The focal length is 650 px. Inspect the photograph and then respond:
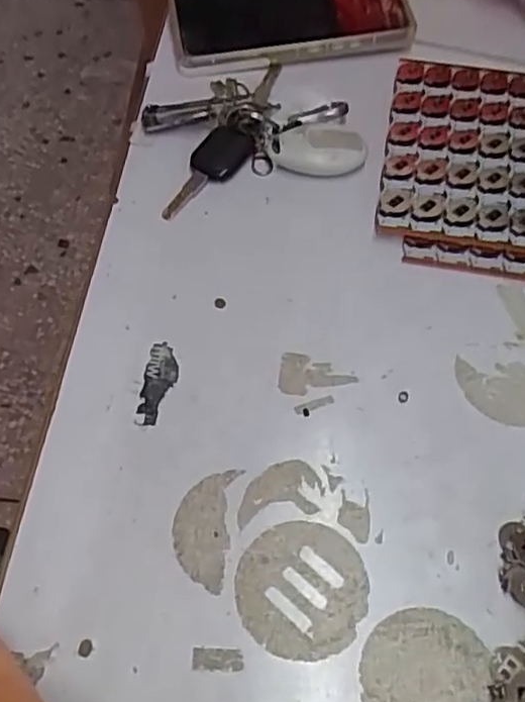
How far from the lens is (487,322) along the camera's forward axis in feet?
1.108

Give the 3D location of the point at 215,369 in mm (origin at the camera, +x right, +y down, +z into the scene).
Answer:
(-23, 9, 322)

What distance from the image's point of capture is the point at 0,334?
122.2 centimetres

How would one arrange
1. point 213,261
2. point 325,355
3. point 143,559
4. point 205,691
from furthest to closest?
point 213,261 > point 325,355 > point 143,559 > point 205,691

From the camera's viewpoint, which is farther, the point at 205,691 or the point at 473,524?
the point at 473,524

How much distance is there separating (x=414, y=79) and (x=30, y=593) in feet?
1.198

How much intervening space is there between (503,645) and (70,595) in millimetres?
175

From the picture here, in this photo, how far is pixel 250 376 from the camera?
1.050ft

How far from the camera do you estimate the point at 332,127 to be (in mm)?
393

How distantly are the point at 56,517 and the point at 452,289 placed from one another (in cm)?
22.9

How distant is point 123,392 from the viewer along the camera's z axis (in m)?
0.316

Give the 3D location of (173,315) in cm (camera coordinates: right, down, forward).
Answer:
(-4.7, -1.9, 34.1)

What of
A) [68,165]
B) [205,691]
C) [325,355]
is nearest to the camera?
[205,691]

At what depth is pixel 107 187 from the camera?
1414 mm

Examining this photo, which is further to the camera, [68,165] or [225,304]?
[68,165]

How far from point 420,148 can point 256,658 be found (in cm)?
28.9

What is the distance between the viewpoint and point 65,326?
1.245 metres

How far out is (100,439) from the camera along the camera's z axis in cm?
30.4

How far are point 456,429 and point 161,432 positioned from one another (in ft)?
0.455

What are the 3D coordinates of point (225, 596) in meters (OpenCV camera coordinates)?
(-0.015, 0.101, 0.267)

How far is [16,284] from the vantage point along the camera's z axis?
4.284 feet

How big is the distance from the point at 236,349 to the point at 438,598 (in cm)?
14.6

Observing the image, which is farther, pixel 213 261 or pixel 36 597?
pixel 213 261
